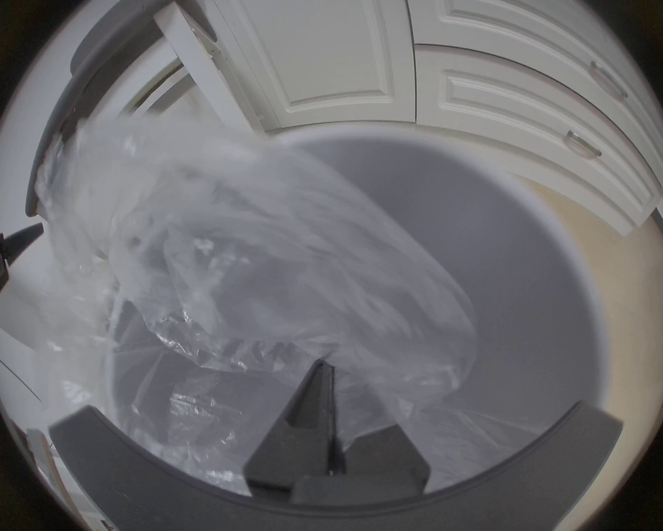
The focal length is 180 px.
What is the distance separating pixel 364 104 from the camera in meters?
0.329

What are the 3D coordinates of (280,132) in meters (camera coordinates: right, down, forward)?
(-0.167, -0.443, 0.497)

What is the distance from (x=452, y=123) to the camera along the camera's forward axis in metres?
0.279

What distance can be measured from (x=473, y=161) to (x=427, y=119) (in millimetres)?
161

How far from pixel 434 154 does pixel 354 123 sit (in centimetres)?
22.1

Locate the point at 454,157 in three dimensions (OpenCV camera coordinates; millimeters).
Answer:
(310, -275, 353)

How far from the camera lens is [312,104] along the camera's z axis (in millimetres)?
373

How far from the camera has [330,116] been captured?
391 mm

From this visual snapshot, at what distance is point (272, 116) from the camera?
43.7 cm

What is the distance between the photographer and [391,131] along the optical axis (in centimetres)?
37.4

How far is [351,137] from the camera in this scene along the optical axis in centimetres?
43.7

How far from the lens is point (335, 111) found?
37.1 centimetres

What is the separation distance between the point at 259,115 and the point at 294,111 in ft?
0.442

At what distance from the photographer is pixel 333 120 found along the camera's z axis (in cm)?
39.9

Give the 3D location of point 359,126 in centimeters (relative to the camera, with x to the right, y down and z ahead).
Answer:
(7.6, -36.8, 39.7)
